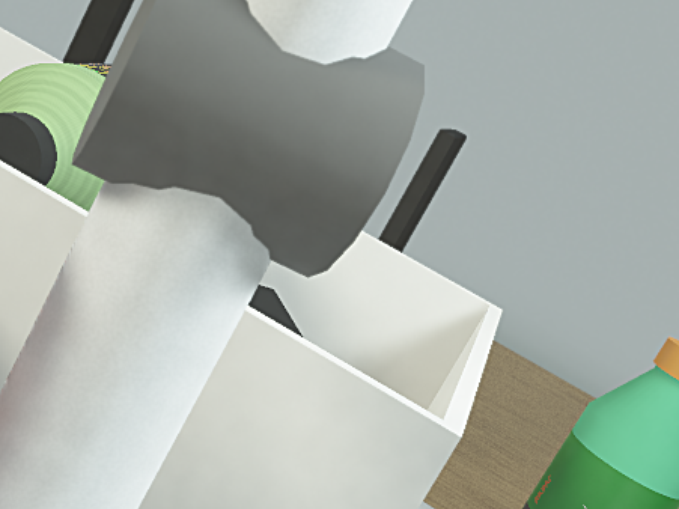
> Could you estimate how much farther pixel (273, 267) is from the camera than pixel (178, 487), in cm?
by 25.0 cm
> Could you estimate how much farther pixel (374, 473) is from the camera than pixel (121, 470), in cm?
by 9.1 cm
> Could you estimate how much farther the bottle at (612, 481) is from the camera than pixel (175, 36), in cm?
by 33.0 cm
> How far does the camera sit from pixel (246, 152), in cm?
23.7 cm, roughly.
> What's the distance to pixel (255, 39) from the camera position, in cm?
It's about 23.6 cm away.
> How long would a straight line from pixel (374, 473) to the bottle at (612, 481) be, in cm?
It's about 24.1 cm.
